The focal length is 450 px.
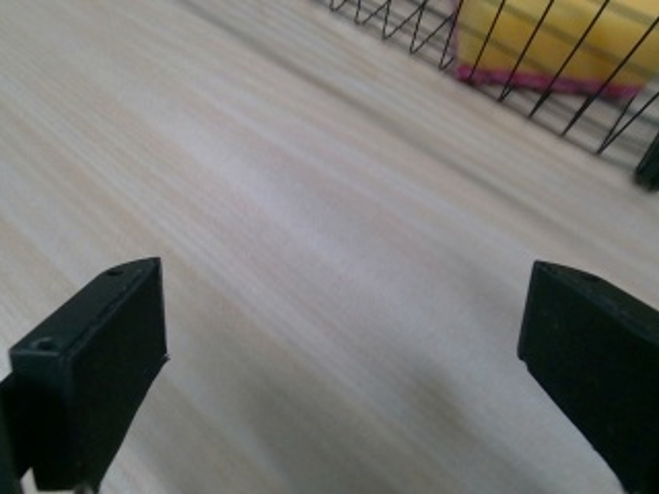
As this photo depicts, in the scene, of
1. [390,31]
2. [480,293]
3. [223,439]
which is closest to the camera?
[223,439]

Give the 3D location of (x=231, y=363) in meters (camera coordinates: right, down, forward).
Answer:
(-0.028, 0.033, 0.127)

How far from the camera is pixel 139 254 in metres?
0.140

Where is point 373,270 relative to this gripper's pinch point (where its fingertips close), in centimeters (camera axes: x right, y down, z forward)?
(1.3, 0.1, 2.9)

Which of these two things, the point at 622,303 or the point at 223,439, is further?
the point at 223,439

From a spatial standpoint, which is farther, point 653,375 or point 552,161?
point 552,161

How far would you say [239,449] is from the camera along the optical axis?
11.7cm

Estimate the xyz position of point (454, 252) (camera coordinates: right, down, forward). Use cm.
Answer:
(3.9, 0.2, 14.6)

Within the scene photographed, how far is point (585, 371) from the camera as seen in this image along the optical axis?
79 mm

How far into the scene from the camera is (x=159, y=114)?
16.5 centimetres

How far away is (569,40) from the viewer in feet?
0.516

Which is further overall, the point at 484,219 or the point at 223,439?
the point at 484,219

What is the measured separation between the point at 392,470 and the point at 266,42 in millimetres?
164

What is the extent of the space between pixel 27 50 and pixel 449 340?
0.200 meters

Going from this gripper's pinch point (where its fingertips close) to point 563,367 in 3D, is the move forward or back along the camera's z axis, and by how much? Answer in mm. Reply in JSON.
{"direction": "back", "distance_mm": 28}

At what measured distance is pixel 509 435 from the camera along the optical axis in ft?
0.404

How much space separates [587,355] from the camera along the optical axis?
0.078m

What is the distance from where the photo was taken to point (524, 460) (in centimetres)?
12.1

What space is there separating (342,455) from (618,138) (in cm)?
14.8

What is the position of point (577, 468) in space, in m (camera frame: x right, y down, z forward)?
(0.064, 0.058, 0.121)

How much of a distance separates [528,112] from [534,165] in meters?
0.025

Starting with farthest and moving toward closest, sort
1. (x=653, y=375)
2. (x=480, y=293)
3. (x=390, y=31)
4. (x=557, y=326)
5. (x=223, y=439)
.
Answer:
(x=390, y=31), (x=480, y=293), (x=223, y=439), (x=557, y=326), (x=653, y=375)

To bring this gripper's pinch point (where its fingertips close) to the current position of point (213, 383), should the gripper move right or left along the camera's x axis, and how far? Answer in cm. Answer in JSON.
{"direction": "left", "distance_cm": 3.4}

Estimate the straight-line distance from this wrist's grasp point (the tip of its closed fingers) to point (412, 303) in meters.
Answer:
0.037

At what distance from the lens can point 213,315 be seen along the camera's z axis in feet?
0.435

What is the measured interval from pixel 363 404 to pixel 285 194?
72mm
